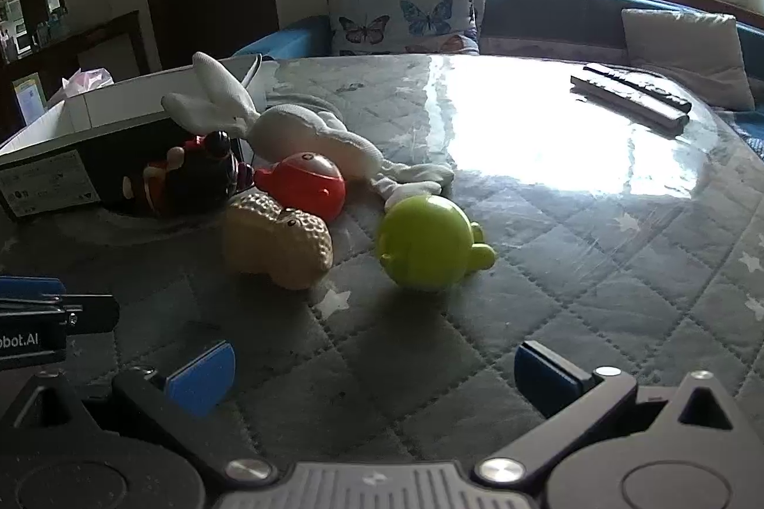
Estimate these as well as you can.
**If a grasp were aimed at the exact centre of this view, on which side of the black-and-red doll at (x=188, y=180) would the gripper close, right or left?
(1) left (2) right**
2

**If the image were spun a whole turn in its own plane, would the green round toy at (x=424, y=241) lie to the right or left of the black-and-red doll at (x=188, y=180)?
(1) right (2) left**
1

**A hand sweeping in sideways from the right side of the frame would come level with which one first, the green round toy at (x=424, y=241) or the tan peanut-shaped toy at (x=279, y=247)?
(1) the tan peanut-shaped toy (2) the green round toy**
2

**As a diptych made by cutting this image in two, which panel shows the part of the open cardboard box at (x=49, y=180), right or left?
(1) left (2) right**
1

